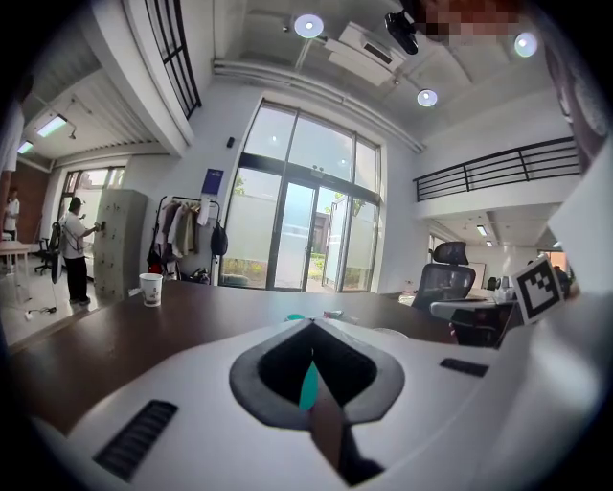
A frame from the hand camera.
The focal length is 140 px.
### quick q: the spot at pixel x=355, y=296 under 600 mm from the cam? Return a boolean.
False

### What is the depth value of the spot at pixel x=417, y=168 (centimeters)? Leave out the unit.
347.1

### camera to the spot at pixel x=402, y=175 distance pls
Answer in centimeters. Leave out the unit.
335.5

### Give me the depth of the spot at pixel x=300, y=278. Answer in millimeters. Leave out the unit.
2865

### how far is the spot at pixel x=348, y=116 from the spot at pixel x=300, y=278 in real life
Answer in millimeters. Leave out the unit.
4022

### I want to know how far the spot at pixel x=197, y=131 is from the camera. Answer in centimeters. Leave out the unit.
183.5

